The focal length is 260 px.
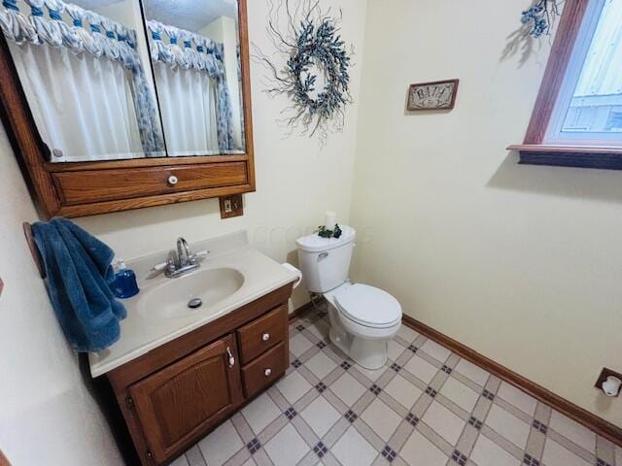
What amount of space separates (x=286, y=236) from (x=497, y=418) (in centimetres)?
148

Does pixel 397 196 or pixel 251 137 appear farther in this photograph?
pixel 397 196

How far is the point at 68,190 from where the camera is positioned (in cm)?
84

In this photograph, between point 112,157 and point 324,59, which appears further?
point 324,59

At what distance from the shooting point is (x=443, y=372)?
1.59m

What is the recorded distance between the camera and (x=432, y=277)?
1709 millimetres

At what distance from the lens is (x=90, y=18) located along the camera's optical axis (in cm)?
80

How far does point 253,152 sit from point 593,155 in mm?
1388

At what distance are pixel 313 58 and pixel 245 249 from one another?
1.09 metres

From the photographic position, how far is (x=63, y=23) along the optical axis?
29.9 inches

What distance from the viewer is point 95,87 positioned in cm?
85

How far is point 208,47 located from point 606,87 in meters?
1.59

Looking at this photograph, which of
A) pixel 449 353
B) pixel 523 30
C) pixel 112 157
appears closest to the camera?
pixel 112 157

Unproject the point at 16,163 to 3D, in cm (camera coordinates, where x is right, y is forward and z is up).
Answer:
(-85, 76, 20)

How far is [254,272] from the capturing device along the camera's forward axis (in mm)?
1217

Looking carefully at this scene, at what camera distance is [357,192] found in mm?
1973

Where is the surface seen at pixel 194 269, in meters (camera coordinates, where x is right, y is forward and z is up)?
(-0.54, 1.22, -0.17)

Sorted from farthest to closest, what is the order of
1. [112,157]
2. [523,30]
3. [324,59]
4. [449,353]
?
[449,353]
[324,59]
[523,30]
[112,157]

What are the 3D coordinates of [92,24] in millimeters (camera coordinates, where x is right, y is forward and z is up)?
(-666, 805, 636)

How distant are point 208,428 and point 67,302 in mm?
860

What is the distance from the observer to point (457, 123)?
1.39 metres

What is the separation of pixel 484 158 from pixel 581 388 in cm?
124

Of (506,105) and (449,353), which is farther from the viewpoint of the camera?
(449,353)
